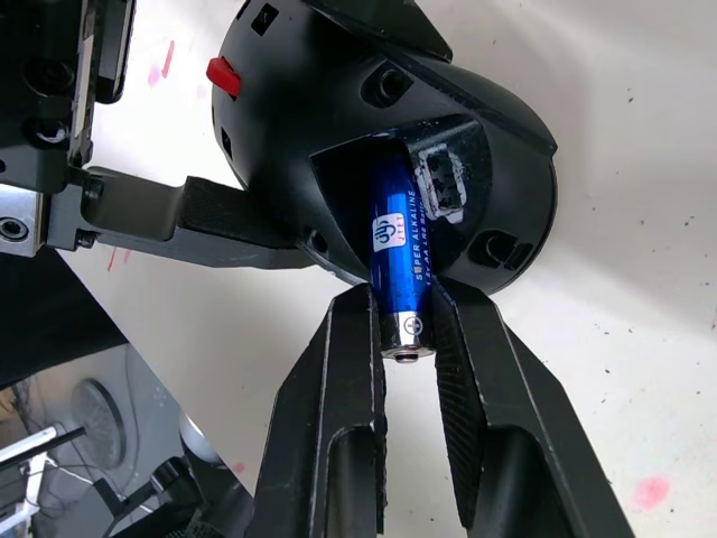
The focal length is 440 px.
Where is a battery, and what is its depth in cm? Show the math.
Position in the image: (401, 275)
Opposite edges: (392, 149), (407, 360)
Apparent size = sqrt((407 - 392)^2 + (360 - 149)^2) = 212 px
Physical size ≈ 4.9 cm
Depth = focal length * physical size / apparent size = 440 * 4.9 / 212 = 10.2 cm
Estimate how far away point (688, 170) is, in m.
0.089
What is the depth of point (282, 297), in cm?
15.4
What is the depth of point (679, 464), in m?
0.099
